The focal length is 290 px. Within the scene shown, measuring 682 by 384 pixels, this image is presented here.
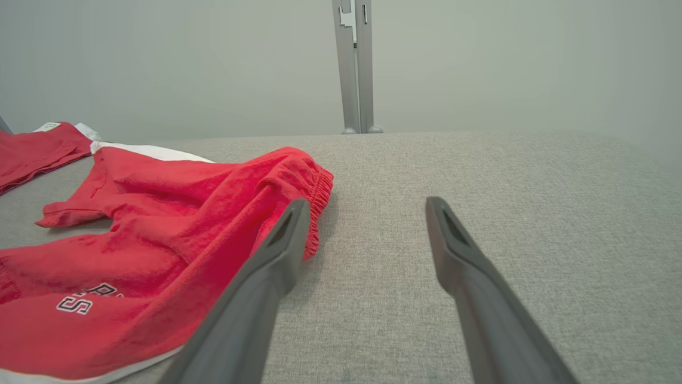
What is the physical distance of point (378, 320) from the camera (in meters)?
0.19

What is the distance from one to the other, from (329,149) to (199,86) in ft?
1.63

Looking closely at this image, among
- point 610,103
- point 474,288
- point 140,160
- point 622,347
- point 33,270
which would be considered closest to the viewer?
point 474,288

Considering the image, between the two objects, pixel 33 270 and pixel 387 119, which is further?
pixel 387 119

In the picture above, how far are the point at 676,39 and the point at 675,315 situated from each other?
723mm

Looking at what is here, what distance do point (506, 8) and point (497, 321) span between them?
689 mm

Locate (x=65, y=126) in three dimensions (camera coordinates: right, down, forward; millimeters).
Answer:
(-439, -105, 471)

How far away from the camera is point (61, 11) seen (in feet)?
2.06

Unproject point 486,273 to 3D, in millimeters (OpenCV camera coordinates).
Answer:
(37, 20, 72)

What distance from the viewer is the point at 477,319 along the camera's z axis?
0.214 ft

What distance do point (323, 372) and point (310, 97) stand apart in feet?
2.04

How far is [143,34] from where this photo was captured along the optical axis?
646 mm

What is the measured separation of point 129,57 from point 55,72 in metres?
0.22

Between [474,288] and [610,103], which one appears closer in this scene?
[474,288]

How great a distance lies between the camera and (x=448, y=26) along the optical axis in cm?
57.9

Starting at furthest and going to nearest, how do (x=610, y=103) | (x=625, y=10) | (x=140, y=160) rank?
(x=610, y=103) > (x=625, y=10) > (x=140, y=160)

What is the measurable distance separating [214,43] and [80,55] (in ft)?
1.11

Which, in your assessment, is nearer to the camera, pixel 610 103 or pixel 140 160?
pixel 140 160

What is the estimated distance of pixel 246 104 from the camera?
0.72m

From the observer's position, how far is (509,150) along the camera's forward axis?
0.35 meters

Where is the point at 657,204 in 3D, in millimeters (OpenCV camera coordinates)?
(303, 13, 255)

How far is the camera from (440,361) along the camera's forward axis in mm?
170

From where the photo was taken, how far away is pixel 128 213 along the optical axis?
251 millimetres
